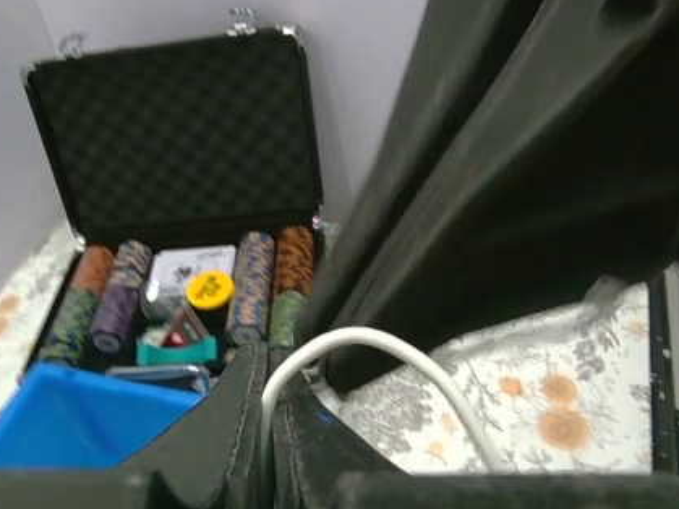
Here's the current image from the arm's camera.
Quick one: depth of the spot at x=603, y=388? (Unit: inches) Use a full sentence. -> The photo places the spot at x=603, y=388 at a depth of 22.1 inches.
What is the depth separation between the spot at x=227, y=389 and the spot at x=172, y=313, the farther of the two? (Unit: inches) Use a full sentence. -> In this image, the spot at x=172, y=313 is behind the spot at x=227, y=389 by roughly 21.4 inches.
Can you tell if the spot at x=412, y=341 is more than 9.4 inches away from the camera? Write 1 for yes and 0 for no. -> 0
What's the distance from my viewpoint to the spot at x=80, y=255? (Unit: inches) Tell me briefly. -> The camera depth at the spot at x=80, y=255 is 28.2 inches.
The spot at x=42, y=248 is how far from the camera? (Unit: inches) Use a full sentence. -> From the viewpoint of this photo, the spot at x=42, y=248 is 31.4 inches away.
The spot at x=172, y=313 is how far from the spot at x=603, y=388? (Unit: inches) Use a full sentence. -> A straight line from the spot at x=603, y=388 to the spot at x=172, y=313 would be 16.3 inches long.
